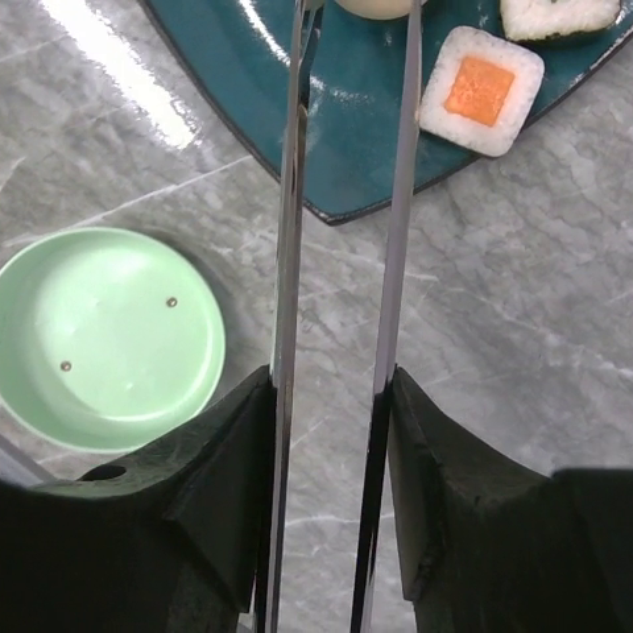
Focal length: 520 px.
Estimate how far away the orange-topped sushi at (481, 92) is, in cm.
19.5
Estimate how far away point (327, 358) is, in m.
0.286
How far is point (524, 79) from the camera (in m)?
0.194
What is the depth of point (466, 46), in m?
0.195
